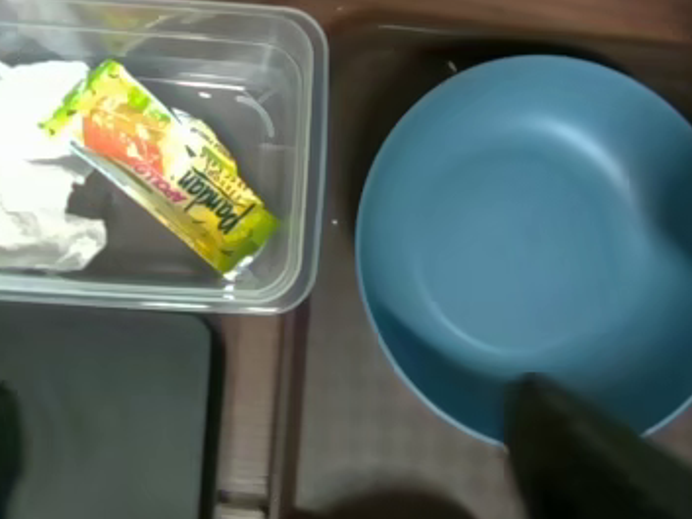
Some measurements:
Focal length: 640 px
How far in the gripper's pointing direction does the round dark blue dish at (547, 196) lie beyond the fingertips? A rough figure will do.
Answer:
26 cm.
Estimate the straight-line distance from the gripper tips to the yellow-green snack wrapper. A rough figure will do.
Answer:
27 cm.
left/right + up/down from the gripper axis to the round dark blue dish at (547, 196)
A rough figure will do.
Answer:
Right 17 cm, down 10 cm.
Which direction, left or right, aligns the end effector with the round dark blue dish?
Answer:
Right.
